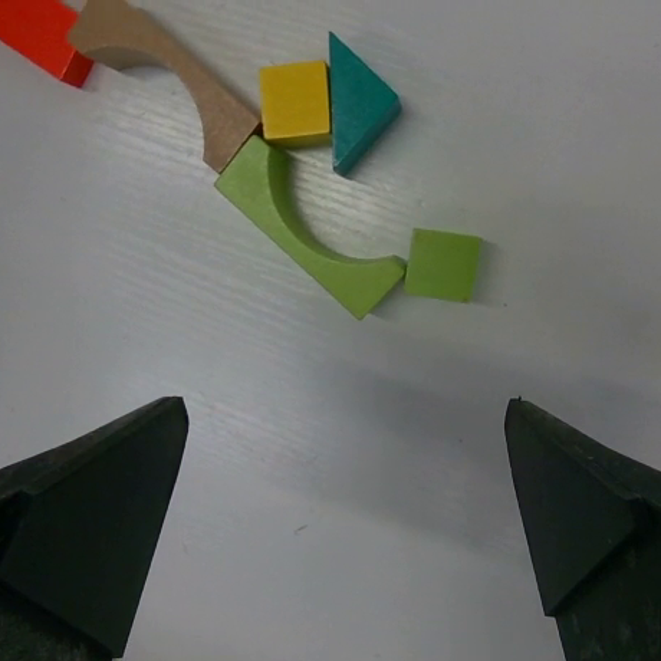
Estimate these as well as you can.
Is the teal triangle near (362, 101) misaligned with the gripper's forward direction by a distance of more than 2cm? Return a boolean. True
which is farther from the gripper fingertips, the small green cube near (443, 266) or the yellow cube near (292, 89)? yellow cube
